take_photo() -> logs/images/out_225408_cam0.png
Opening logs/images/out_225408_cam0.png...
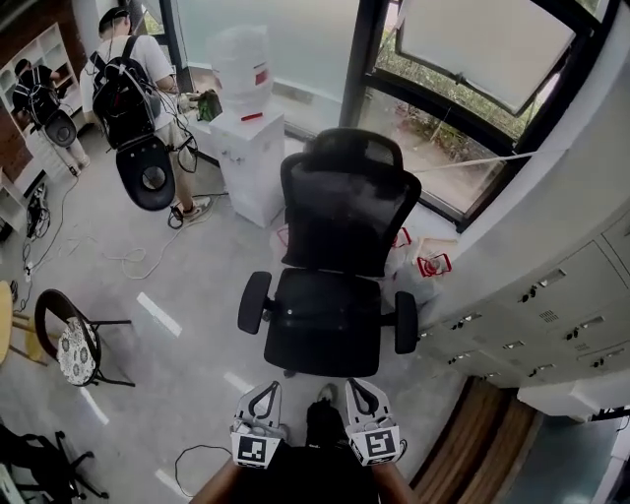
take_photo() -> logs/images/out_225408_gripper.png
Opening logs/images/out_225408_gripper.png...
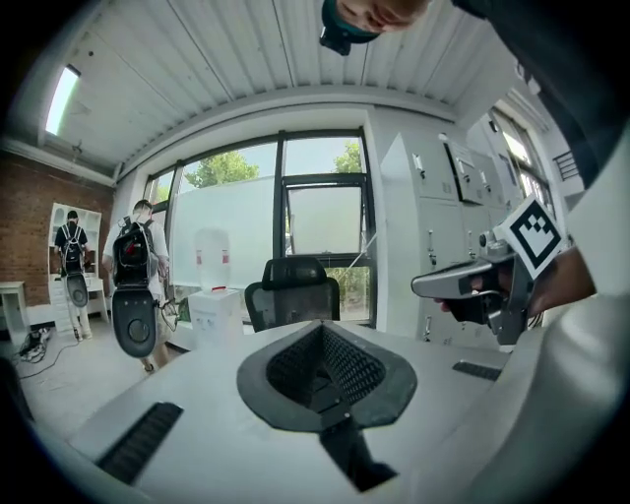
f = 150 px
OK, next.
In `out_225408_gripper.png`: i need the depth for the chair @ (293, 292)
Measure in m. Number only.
0.77

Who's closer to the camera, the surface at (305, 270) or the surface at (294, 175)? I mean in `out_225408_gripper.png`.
surface at (305, 270)

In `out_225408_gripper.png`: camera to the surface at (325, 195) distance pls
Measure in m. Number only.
1.50

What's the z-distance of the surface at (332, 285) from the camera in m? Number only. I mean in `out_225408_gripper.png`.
0.84

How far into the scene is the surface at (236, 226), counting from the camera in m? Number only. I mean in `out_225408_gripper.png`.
1.48

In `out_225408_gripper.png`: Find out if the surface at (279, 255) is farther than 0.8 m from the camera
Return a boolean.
True

